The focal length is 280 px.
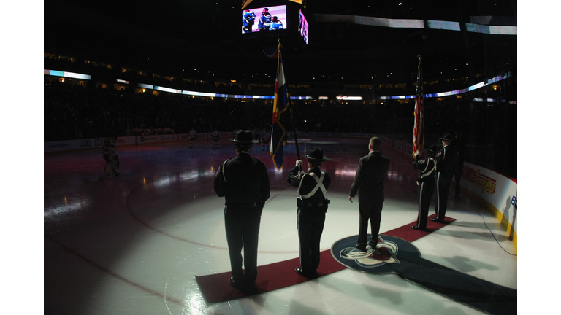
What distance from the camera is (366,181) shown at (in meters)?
4.52

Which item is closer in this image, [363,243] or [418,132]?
[363,243]

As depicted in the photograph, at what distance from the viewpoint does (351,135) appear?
41875mm

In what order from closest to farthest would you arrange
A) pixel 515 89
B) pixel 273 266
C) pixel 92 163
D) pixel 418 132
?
pixel 273 266, pixel 515 89, pixel 418 132, pixel 92 163

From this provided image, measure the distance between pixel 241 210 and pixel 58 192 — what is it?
25.9 ft

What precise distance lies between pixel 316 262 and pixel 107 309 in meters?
2.59

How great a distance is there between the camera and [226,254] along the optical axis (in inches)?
185

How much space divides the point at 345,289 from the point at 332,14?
70.7 feet

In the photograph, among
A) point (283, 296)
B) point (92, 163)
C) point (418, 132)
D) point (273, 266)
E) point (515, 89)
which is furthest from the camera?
point (92, 163)

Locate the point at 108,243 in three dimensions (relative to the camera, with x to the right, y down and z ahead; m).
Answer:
(-3.08, 1.54, 5.08)

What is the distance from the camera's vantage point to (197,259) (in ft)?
14.6

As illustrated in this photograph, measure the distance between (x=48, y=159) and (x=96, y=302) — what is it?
15302 millimetres

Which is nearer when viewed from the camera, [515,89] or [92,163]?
[515,89]

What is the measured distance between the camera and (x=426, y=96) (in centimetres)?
4347

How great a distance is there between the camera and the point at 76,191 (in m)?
8.66

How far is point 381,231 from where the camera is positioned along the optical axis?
5.79 m

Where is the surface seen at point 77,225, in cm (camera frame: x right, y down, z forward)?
(-426, 143, 594)

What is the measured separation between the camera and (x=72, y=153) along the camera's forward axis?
57.4ft

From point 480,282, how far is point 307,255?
92.8 inches

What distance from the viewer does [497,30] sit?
5473mm

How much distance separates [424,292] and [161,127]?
31.3 metres

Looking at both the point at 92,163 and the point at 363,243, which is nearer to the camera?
the point at 363,243

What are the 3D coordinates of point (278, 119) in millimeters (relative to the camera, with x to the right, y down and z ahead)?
(-28, -584, 4398)
